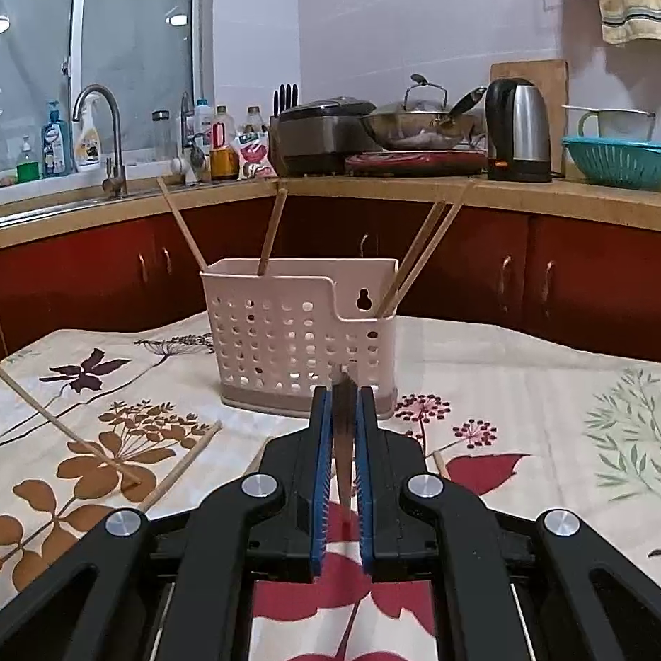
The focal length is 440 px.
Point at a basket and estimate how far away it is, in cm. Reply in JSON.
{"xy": [298, 323], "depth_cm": 39.4}
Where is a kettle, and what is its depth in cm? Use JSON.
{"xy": [514, 102], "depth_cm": 79.6}
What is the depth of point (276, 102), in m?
1.447
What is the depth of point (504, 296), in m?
0.761
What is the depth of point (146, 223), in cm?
93.3
